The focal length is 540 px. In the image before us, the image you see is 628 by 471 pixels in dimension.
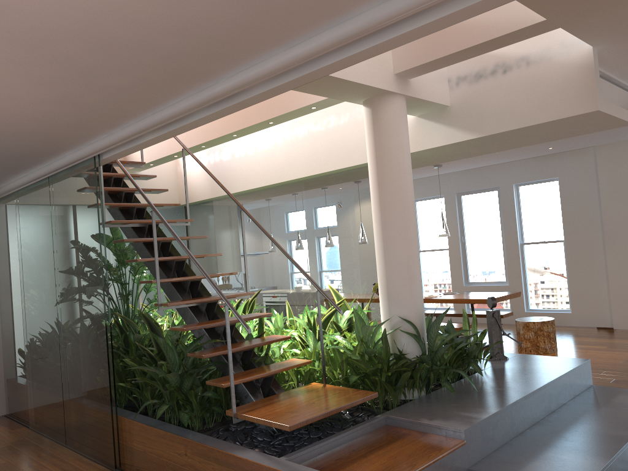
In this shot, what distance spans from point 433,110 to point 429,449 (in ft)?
9.11

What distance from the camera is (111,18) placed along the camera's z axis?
195 cm

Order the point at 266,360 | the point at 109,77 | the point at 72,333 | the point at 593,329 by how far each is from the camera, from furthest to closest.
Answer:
1. the point at 593,329
2. the point at 72,333
3. the point at 266,360
4. the point at 109,77

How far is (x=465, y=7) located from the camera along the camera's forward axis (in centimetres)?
192

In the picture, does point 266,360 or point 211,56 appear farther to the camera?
point 266,360

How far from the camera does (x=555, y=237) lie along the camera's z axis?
343 inches

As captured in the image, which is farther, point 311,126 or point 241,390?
point 311,126

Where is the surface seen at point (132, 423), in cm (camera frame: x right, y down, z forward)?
(-128, 133, 384)

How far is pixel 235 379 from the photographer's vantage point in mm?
3478

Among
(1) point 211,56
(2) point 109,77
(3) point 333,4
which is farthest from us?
(2) point 109,77

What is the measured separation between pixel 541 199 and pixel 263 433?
7044mm

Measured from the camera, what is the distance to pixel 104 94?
278 centimetres

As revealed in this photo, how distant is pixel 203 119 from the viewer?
3.13 m

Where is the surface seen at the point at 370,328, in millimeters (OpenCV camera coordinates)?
(398, 652, 3817)

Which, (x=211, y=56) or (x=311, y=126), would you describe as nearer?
(x=211, y=56)

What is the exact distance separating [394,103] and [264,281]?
124 inches

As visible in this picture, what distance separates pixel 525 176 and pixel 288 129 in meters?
4.79

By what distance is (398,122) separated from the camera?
4015 millimetres

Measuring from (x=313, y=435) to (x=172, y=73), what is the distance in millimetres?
2201

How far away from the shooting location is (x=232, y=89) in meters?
2.65

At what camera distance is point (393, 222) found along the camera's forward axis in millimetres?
3977

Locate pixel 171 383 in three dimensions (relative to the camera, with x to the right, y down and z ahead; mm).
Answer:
(-953, 990, 3634)

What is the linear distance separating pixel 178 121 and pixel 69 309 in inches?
81.4
